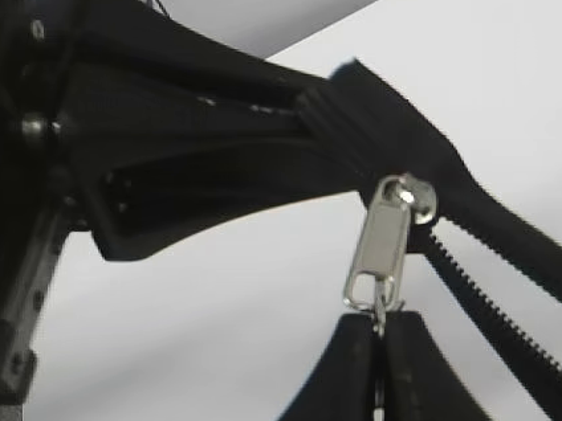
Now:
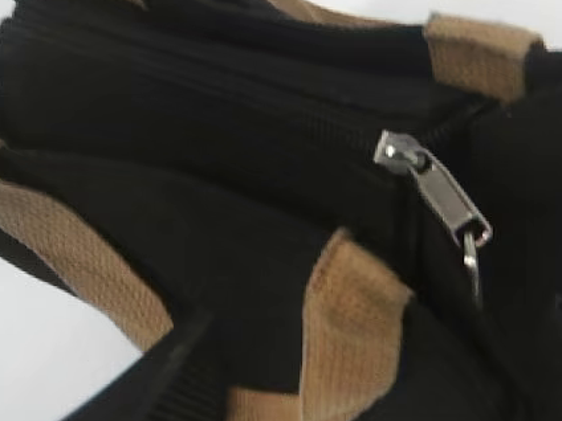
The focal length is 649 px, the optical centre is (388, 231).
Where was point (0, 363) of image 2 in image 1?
out of view
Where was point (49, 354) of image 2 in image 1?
out of view
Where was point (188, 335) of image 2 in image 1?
on the gripper
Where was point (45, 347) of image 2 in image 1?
out of view
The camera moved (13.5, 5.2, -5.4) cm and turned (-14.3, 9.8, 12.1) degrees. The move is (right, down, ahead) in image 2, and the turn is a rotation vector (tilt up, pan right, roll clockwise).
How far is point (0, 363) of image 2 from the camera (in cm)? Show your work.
Same point in image 1: out of view, so can't triangulate
Estimated depth ≈ 37.8 cm
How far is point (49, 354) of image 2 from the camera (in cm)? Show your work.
Same point in image 1: out of view, so can't triangulate
Estimated depth ≈ 37.1 cm
